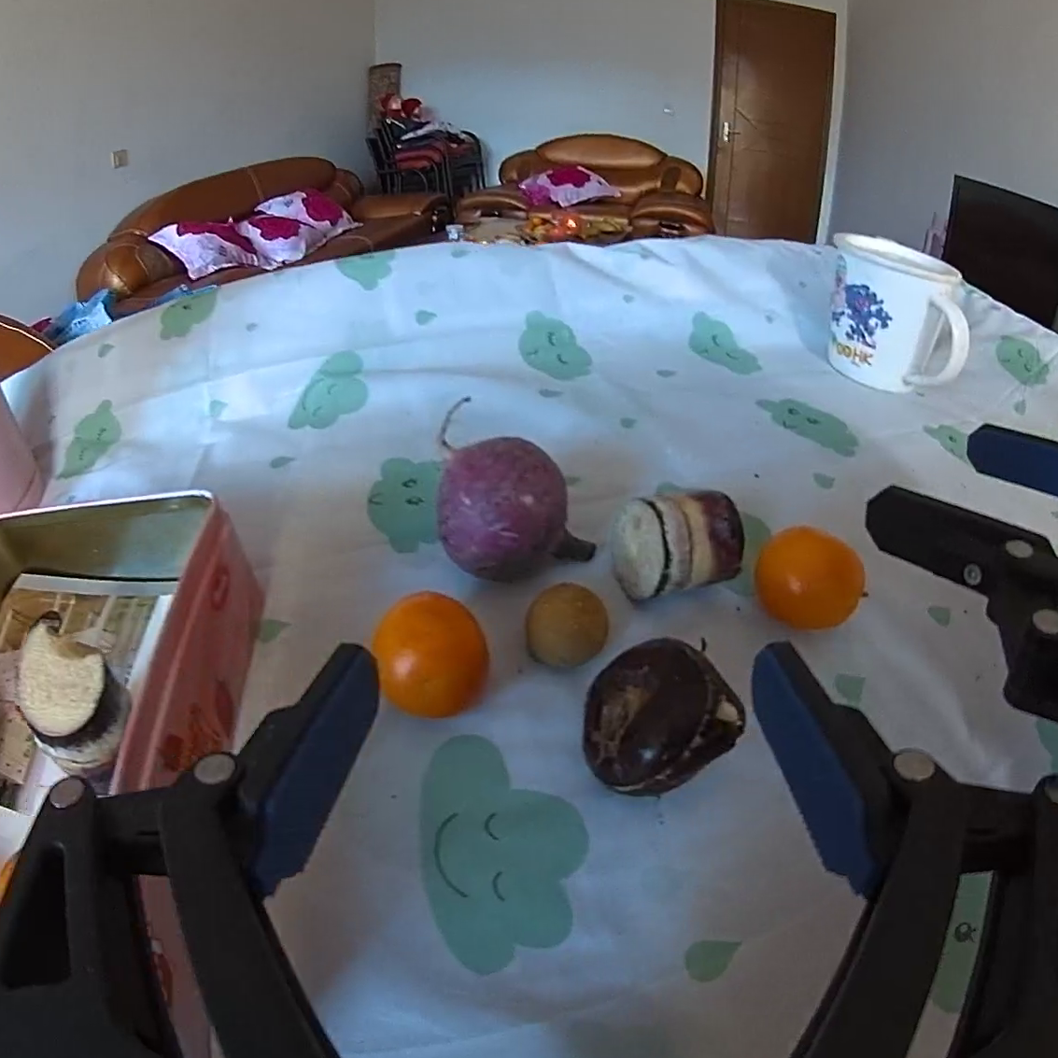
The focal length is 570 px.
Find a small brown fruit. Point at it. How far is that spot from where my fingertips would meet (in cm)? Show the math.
Where the fingertips would meet: pixel (563, 648), depth ≈ 13.1 cm
Small brown fruit: pixel (566, 625), depth ≈ 16.8 cm
Ahead = object depth − fingertip depth = 16.8 − 13.1 = 3.7 cm
Right of the fingertips ≈ 0.1 cm
Down from the fingertips ≈ 0.3 cm
Total distance = √(ahead² + right² + down²) = √(3.7² + 0.1² + 0.3²) = 3.7 cm
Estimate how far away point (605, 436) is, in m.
0.287
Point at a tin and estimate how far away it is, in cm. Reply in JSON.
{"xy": [105, 516], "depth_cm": 17.0}
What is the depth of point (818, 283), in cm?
42.8
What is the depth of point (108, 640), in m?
0.169
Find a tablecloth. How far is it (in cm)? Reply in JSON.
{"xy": [674, 365], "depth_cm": 36.5}
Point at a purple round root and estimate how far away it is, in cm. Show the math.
Location: (502, 507)
Opposite edges: (486, 439), (526, 577)
Span in the image = √((526 − 486)² + (577 − 439)²) = 144 px
Real span ≈ 4.9 cm
Distance = focal length × real span ÷ span in the image = 570 × 4.9 ÷ 144 = 19.4 cm
